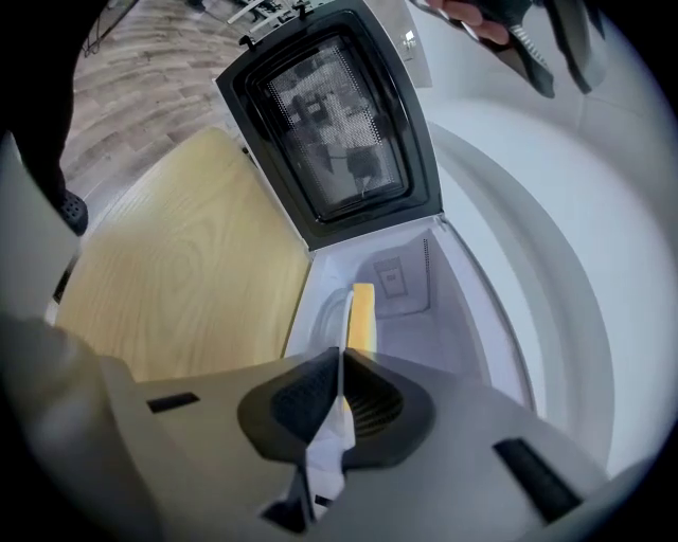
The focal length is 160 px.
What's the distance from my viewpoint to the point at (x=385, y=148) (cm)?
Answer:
approx. 18.6 cm
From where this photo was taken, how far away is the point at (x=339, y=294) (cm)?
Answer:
approx. 28.6 cm
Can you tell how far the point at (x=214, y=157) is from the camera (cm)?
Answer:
approx. 15.1 cm
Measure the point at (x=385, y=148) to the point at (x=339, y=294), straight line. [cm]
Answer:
approx. 24.4 cm
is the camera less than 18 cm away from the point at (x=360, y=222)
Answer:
no
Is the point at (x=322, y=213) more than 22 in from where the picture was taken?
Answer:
no
